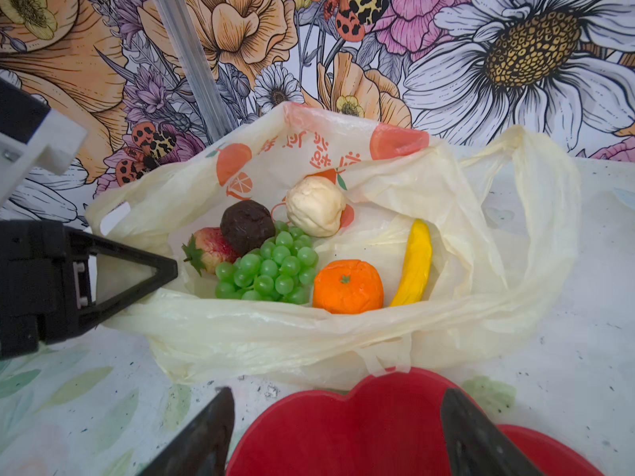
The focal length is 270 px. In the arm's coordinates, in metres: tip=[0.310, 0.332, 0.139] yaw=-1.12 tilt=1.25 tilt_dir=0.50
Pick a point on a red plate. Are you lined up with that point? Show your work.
Red plate: pixel (371, 432)
Spot straight below the gripper: (359, 464)
Offset right in the picture ≈ 0.010 m
Offset up in the picture ≈ 0.016 m
Picture right, in the arm's axes = (cos(yaw), sin(yaw)) = (cos(-1.12), sin(-1.12)) = (0.436, -0.900)
Picture up, in the arm's axes = (-sin(yaw), cos(yaw)) = (0.900, 0.436)
Move = offset right · picture right + offset up · picture up = 0.010 · (0.436, -0.900) + 0.016 · (0.900, 0.436) = (0.019, -0.002) m
Target = tip + move = (0.310, 0.332) + (0.019, -0.002) = (0.329, 0.330) m
Length of the move = √(0.019² + (-0.002)²) = 0.019 m
Lined up (within 0.02 m)? 0.019 < 0.02, so yes
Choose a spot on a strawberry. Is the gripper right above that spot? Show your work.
Strawberry: pixel (207, 250)
Spot straight below the gripper: (359, 464)
Offset right in the picture ≈ -0.154 m
Offset up in the picture ≈ 0.180 m
Picture right, in the arm's axes = (cos(yaw), sin(yaw)) = (cos(-1.12), sin(-1.12)) = (0.436, -0.900)
Picture up, in the arm's axes = (-sin(yaw), cos(yaw)) = (0.900, 0.436)
Move = offset right · picture right + offset up · picture up = -0.154 · (0.436, -0.900) + 0.180 · (0.900, 0.436) = (0.095, 0.217) m
Target = tip + move = (0.310, 0.332) + (0.095, 0.217) = (0.405, 0.549) m
Length of the move = √(0.095² + 0.217²) = 0.237 m
Lined up (within 0.02 m)? 0.237 ≥ 0.02, so no
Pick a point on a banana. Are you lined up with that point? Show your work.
Banana: pixel (416, 270)
Spot straight below the gripper: (359, 464)
Offset right in the picture ≈ 0.065 m
Offset up in the picture ≈ 0.139 m
Picture right, in the arm's axes = (cos(yaw), sin(yaw)) = (cos(-1.12), sin(-1.12)) = (0.436, -0.900)
Picture up, in the arm's axes = (-sin(yaw), cos(yaw)) = (0.900, 0.436)
Move = offset right · picture right + offset up · picture up = 0.065 · (0.436, -0.900) + 0.139 · (0.900, 0.436) = (0.153, 0.002) m
Target = tip + move = (0.310, 0.332) + (0.153, 0.002) = (0.463, 0.334) m
Length of the move = √(0.153² + 0.002²) = 0.153 m
Lined up (within 0.02 m)? 0.153 ≥ 0.02, so no
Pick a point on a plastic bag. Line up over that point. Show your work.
Plastic bag: pixel (395, 169)
Spot straight below the gripper: (359, 464)
Offset right in the picture ≈ 0.058 m
Offset up in the picture ≈ 0.225 m
Picture right, in the arm's axes = (cos(yaw), sin(yaw)) = (cos(-1.12), sin(-1.12)) = (0.436, -0.900)
Picture up, in the arm's axes = (-sin(yaw), cos(yaw)) = (0.900, 0.436)
Move = offset right · picture right + offset up · picture up = 0.058 · (0.436, -0.900) + 0.225 · (0.900, 0.436) = (0.228, 0.046) m
Target = tip + move = (0.310, 0.332) + (0.228, 0.046) = (0.538, 0.378) m
Length of the move = √(0.228² + 0.046²) = 0.233 m
Lined up to begin with (within 0.02 m)? 0.233 ≥ 0.02, so no
